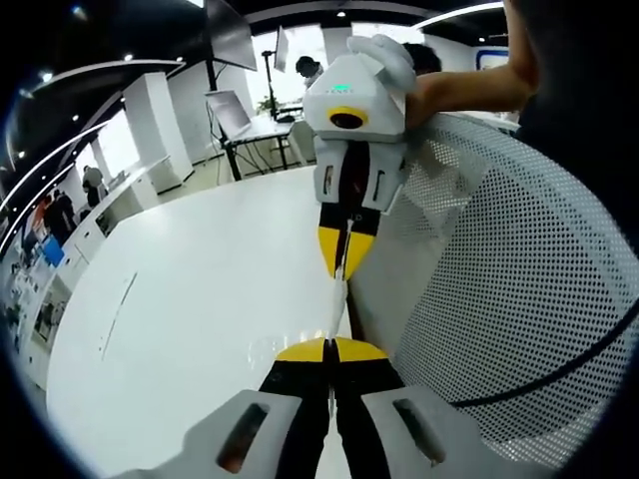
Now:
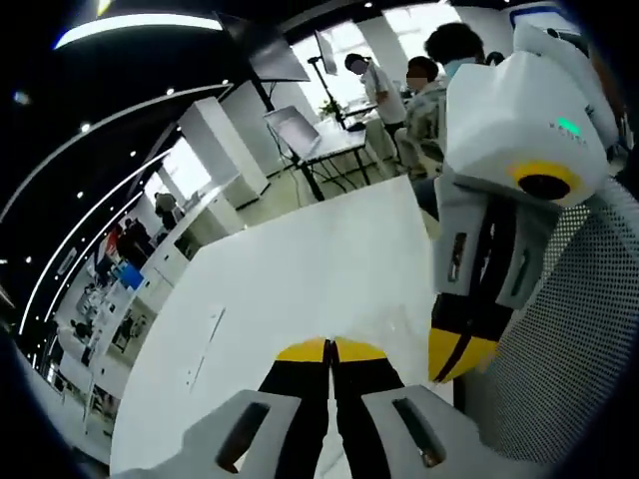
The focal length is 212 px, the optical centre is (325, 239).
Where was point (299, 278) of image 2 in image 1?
[207, 242]
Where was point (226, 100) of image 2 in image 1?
[173, 78]
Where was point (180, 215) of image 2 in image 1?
[104, 192]
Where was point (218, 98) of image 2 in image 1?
[167, 74]
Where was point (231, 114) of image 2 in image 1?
[173, 94]
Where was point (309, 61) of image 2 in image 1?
[262, 54]
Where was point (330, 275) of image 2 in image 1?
[236, 239]
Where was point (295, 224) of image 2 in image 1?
[210, 198]
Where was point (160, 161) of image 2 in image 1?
[96, 132]
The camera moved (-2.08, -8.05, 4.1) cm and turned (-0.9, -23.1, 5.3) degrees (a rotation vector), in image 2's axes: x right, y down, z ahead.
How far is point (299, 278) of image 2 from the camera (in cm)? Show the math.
In image 1: (207, 242)
Lens distortion: too large to triangulate
Depth by eye ≈ 52.2 cm
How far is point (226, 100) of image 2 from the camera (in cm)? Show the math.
In image 1: (173, 78)
Lens distortion: too large to triangulate
Depth by eye ≈ 384.3 cm
